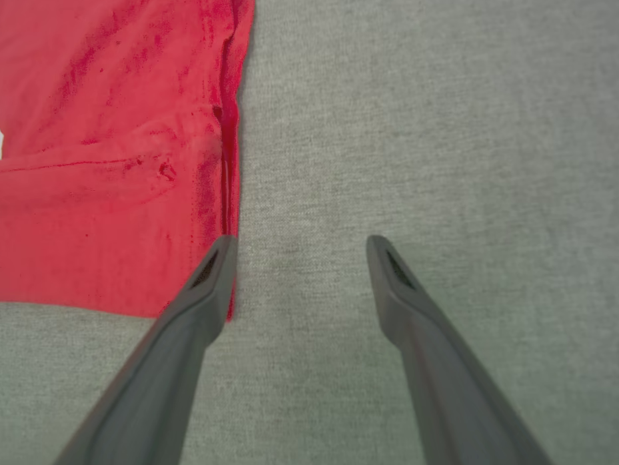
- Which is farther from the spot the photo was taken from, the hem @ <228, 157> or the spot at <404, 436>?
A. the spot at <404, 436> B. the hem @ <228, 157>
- B
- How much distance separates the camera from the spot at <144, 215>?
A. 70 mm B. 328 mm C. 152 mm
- C
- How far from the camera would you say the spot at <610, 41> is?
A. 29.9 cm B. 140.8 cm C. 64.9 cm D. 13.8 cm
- D
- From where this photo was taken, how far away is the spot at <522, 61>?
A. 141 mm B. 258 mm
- A
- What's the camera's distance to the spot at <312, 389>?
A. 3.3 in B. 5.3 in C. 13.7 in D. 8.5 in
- B
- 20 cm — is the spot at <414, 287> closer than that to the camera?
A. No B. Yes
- B
